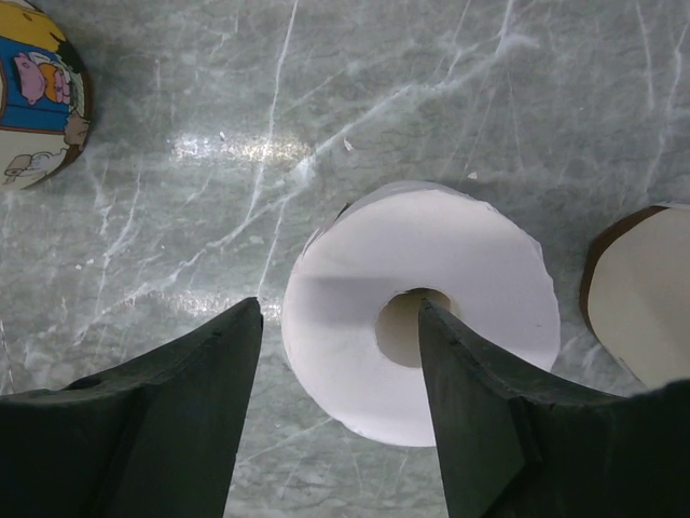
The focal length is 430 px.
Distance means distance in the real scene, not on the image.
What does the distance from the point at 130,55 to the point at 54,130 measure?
0.211 ft

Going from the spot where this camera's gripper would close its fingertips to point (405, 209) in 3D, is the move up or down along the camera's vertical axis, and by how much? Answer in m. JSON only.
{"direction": "up", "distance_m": 0.036}

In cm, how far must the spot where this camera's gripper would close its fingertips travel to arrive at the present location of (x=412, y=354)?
4.8

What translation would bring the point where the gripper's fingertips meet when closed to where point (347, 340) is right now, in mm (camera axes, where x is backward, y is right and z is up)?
(-27, 3, -16)

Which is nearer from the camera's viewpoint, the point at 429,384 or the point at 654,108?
the point at 429,384

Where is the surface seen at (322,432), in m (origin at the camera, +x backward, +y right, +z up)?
(-0.304, -0.022, -0.126)

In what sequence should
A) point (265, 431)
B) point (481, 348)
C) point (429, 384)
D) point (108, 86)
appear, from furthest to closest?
point (265, 431), point (108, 86), point (429, 384), point (481, 348)

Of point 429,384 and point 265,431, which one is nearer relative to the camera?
point 429,384

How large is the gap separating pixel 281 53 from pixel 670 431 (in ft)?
0.861

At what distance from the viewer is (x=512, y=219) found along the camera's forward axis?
0.842 ft

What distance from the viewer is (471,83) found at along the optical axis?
0.242 meters

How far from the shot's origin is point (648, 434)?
3.6 centimetres

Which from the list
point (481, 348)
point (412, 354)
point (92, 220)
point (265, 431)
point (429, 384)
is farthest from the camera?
point (265, 431)

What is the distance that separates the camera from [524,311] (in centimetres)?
16.6

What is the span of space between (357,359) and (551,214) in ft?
0.512

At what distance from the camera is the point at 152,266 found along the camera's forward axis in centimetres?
28.9

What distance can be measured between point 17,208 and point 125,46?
137mm

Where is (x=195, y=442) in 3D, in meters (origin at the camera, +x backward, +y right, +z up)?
(-0.089, -0.033, -0.039)

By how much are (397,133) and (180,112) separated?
0.136 metres

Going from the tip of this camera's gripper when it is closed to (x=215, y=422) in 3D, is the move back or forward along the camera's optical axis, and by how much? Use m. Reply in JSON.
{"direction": "back", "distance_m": 0.048}

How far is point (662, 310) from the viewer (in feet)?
0.588

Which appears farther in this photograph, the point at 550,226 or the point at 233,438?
the point at 550,226

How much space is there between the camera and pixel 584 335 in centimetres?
26.8

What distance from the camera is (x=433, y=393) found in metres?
0.117

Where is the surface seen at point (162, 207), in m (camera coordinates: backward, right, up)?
(-0.279, -0.126, 0.032)

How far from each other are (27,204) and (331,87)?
0.737ft

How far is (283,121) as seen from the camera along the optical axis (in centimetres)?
25.8
